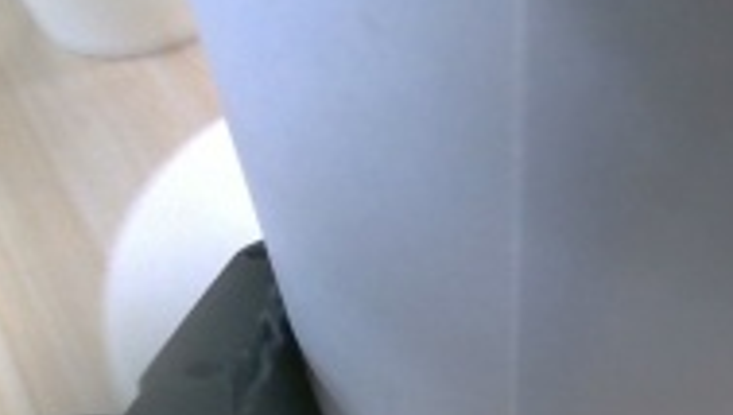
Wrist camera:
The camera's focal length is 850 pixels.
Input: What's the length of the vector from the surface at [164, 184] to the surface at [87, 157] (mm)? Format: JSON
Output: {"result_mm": 34}
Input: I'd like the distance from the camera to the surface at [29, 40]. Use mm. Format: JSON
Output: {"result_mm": 233}
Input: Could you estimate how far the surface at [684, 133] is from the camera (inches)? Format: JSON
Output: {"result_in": 1.5}
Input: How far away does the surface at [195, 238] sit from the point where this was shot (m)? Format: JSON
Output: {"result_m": 0.170}
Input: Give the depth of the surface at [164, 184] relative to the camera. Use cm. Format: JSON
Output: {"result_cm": 18.0}
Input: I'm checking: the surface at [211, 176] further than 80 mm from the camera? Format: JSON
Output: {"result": true}
